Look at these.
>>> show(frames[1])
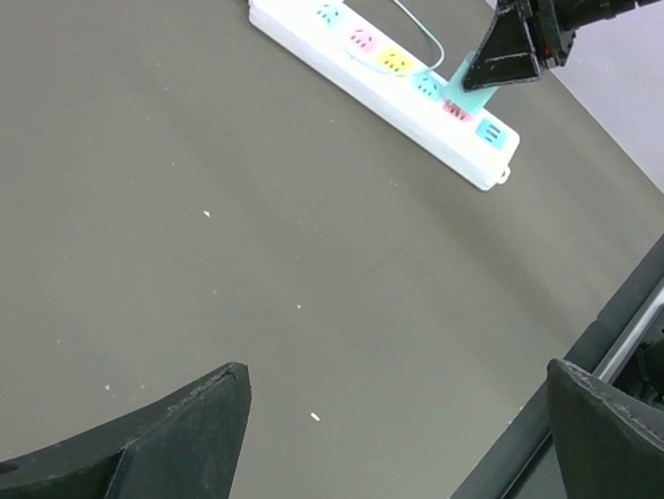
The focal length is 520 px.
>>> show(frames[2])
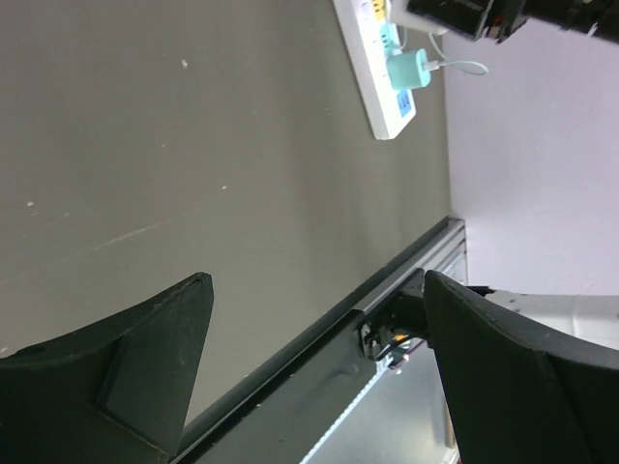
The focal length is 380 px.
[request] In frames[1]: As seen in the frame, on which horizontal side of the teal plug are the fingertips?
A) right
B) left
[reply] B
